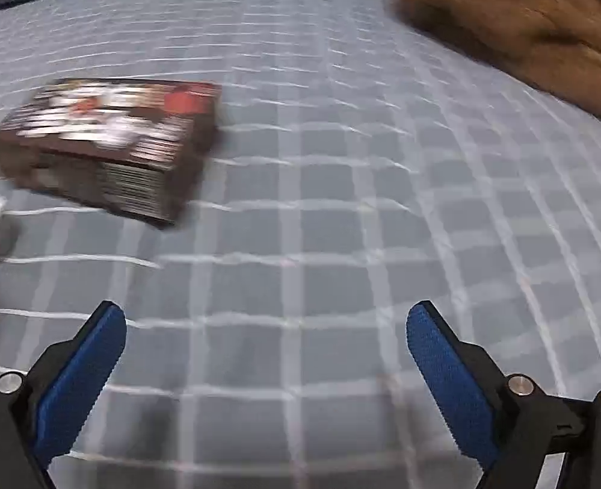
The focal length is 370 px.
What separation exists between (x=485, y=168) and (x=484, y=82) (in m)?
0.162

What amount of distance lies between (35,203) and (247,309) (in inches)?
6.55

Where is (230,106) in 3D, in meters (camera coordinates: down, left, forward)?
(-0.111, 0.056, 0.282)

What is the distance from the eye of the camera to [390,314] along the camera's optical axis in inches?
7.42

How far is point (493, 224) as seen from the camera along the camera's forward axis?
0.222m

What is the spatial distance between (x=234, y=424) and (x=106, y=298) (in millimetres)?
93

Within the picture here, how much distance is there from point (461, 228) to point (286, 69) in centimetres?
22.6

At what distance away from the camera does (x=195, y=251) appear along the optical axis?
0.653ft

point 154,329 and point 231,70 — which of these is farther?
point 231,70

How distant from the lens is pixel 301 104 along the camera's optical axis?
28.9cm

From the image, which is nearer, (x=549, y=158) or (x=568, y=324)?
(x=568, y=324)

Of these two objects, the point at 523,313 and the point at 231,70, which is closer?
the point at 523,313

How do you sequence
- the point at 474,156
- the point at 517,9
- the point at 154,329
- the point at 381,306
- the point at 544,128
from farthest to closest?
1. the point at 517,9
2. the point at 544,128
3. the point at 474,156
4. the point at 381,306
5. the point at 154,329

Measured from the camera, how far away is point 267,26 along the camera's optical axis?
41.1cm

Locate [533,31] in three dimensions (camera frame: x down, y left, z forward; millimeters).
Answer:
(-248, -296, 332)

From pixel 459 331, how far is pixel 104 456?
7.24 inches

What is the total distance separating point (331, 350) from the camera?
0.174 metres

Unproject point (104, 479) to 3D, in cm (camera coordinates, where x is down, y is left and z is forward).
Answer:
(10.5, 8.1, 12.1)

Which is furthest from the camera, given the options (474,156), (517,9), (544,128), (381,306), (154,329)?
(517,9)

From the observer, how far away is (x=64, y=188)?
0.649ft

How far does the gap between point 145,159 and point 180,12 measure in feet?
1.362

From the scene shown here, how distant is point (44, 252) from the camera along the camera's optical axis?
0.186m

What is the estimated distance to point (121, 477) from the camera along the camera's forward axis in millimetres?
124
